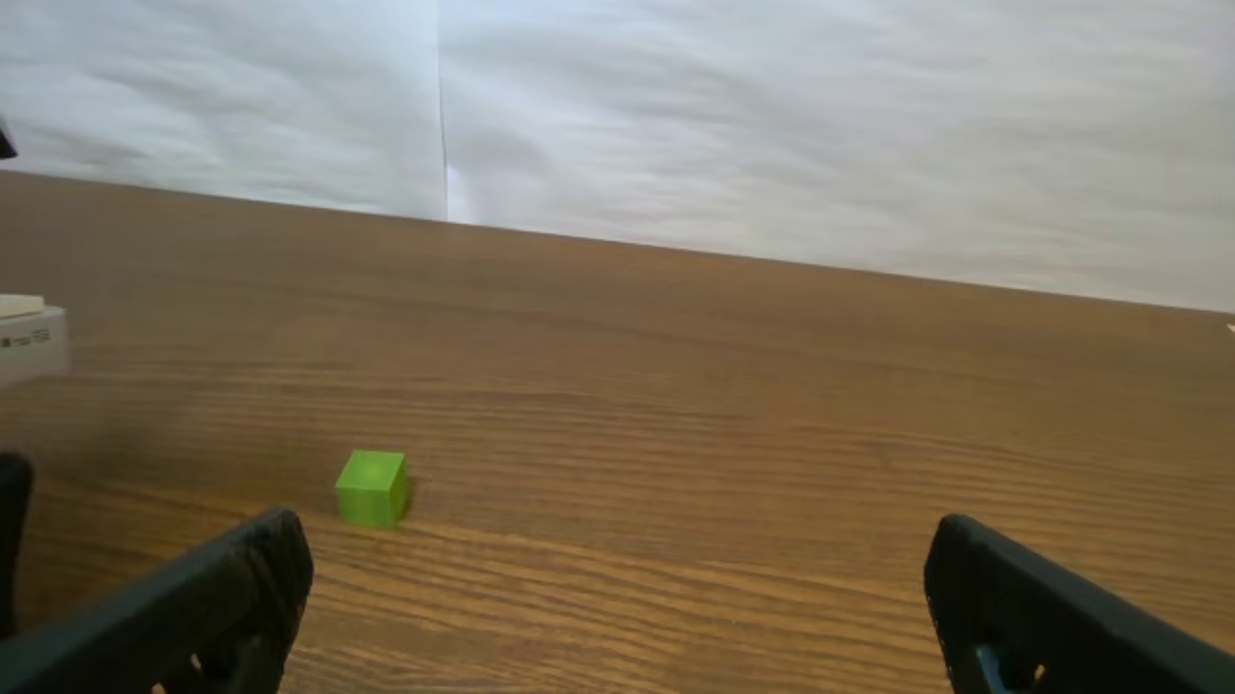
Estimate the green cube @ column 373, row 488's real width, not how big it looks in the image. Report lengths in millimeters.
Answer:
Close to 33 mm.
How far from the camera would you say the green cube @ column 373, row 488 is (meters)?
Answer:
The camera is 0.305 m from the green cube @ column 373, row 488.
